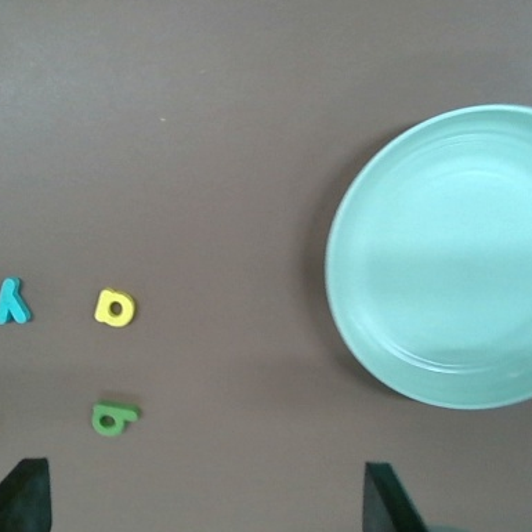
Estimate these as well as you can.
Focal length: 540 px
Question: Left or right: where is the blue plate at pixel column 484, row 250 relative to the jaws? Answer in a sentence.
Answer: Relative to my fingers, the blue plate at pixel column 484, row 250 is on my right.

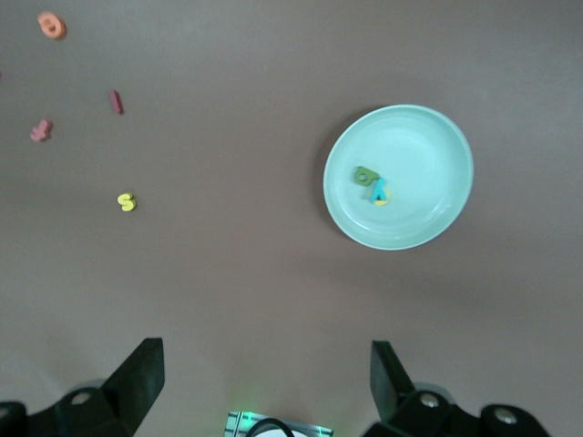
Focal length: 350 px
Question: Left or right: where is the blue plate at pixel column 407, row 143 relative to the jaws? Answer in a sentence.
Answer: Relative to my fingers, the blue plate at pixel column 407, row 143 is on my right.

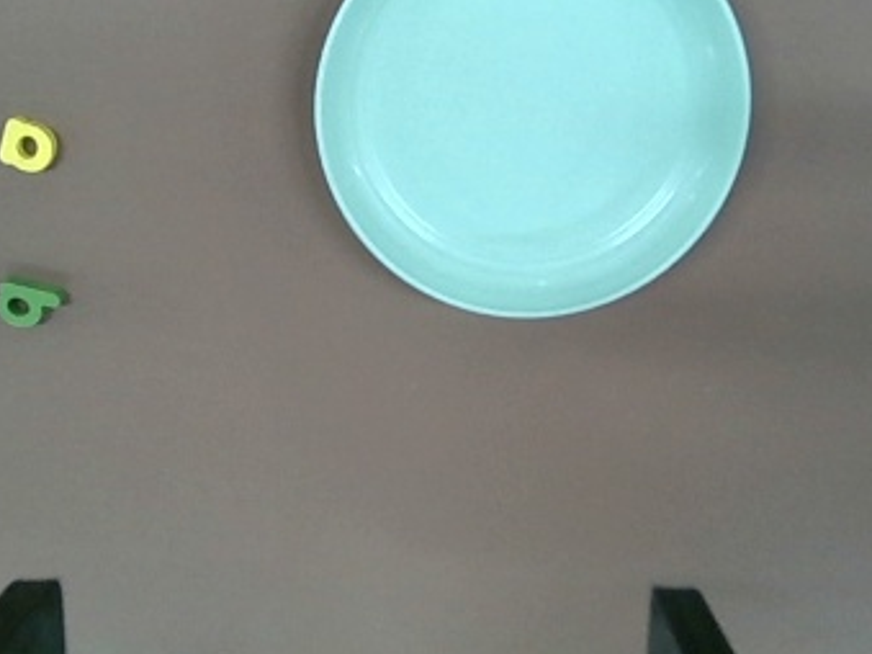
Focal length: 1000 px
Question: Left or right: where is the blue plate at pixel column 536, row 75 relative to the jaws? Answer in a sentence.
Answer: Relative to my fingers, the blue plate at pixel column 536, row 75 is on my right.

